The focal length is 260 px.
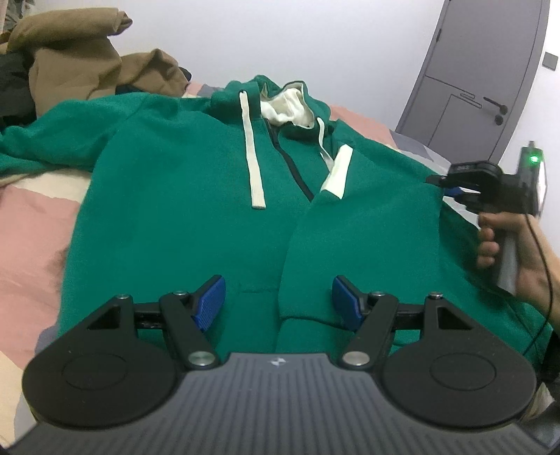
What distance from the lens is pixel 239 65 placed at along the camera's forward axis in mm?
1338

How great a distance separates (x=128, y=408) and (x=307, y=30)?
1733 mm

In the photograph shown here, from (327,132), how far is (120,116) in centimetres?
38.5

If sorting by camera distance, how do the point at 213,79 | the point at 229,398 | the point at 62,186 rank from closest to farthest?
1. the point at 229,398
2. the point at 62,186
3. the point at 213,79

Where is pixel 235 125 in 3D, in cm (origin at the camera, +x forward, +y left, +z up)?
(46.0, 8.9, 18.7)

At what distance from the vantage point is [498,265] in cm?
24.1

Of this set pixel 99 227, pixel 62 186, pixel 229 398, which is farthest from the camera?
pixel 62 186

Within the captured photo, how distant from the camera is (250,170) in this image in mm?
334

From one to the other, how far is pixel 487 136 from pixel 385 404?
4.970 feet

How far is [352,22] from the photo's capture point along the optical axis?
125.3 centimetres

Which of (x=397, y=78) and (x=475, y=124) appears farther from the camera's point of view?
(x=397, y=78)

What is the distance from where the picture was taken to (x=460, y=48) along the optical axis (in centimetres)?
111.0

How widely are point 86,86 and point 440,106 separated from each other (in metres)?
1.755

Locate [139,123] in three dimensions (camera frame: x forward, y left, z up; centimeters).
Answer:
(27.6, 18.1, 12.8)

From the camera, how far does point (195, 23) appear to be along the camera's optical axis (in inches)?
43.41

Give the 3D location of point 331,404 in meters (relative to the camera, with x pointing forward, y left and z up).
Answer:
(0.046, -0.010, -0.038)

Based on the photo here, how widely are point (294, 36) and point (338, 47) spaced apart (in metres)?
0.295

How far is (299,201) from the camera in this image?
1.029ft

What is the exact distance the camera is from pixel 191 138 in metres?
0.346

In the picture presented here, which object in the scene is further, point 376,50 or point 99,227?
point 376,50

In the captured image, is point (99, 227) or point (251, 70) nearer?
point (99, 227)

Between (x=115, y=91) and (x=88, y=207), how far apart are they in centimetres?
37.4

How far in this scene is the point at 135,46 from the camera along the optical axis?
108.0 centimetres
